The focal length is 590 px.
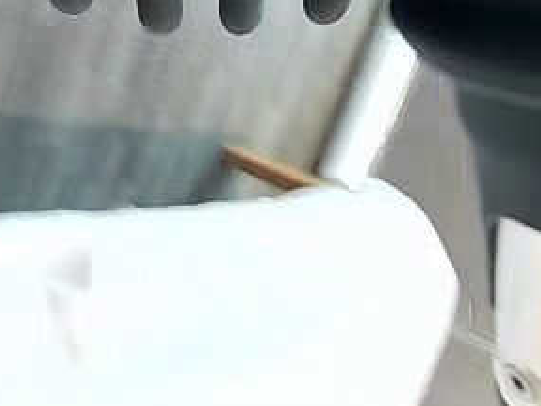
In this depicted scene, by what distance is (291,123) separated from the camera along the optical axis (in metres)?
1.531

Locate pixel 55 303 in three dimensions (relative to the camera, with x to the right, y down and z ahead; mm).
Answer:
(-147, 68, 405)

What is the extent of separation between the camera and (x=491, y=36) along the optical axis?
64 mm

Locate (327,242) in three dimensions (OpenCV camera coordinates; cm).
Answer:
(7.4, 5.0, 78.5)

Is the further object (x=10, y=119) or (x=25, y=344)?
(x=10, y=119)

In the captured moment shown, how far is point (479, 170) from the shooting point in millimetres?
81

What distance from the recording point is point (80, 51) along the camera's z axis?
2.899 ft

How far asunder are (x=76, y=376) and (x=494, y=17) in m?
0.365

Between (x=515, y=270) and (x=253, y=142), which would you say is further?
(x=253, y=142)

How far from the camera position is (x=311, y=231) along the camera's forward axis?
0.777 m

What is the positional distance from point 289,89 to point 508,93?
1.409m

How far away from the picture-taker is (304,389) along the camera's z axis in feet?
1.646

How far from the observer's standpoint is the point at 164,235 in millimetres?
529

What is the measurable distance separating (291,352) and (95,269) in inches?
7.29

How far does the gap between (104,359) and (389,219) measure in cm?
68.7

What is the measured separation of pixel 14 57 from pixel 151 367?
0.576 metres

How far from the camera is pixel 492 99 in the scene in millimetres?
70

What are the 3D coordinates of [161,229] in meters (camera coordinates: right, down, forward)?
(-0.099, 0.023, 0.531)

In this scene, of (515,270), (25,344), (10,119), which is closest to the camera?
(515,270)

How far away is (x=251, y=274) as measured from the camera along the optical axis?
1.898 ft

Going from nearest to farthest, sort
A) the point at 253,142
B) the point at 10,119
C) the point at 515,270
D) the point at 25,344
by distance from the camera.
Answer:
the point at 515,270, the point at 25,344, the point at 10,119, the point at 253,142
